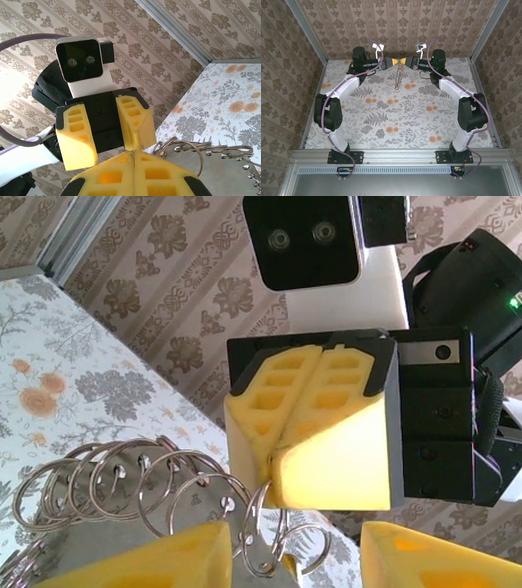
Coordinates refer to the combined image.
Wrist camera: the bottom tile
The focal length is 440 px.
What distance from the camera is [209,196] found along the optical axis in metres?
0.669

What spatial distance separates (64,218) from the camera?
697mm

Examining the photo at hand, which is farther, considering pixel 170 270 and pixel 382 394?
pixel 170 270

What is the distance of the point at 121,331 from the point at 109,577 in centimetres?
75.9

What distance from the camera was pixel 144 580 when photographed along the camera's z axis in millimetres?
74

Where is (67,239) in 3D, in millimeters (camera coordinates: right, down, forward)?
(-309, -244, 718)

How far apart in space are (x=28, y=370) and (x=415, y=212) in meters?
0.556

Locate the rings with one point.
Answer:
(115, 487)

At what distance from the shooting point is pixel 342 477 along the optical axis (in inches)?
4.56

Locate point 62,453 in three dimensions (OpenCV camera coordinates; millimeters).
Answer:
(-212, 66, 489)

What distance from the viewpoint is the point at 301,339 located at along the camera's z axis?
0.179 m

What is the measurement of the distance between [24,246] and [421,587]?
2.480 feet

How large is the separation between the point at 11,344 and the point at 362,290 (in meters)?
0.501

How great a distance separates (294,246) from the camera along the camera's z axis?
167mm

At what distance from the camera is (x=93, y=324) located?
27.20 inches

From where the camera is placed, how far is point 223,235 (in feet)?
2.251

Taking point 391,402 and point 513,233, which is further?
point 513,233
